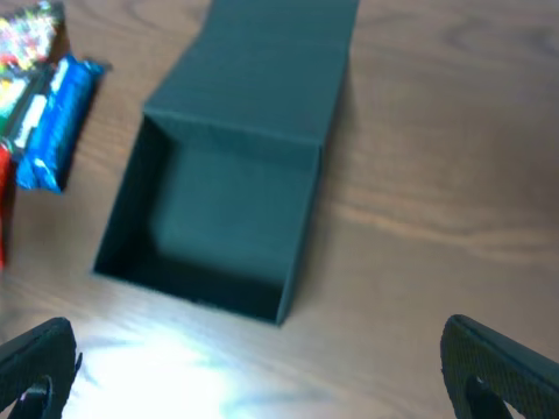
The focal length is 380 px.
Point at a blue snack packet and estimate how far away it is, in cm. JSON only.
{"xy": [42, 167], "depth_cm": 46.9}
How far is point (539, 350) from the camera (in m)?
0.368
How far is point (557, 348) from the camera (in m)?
0.366
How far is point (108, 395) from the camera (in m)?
0.424
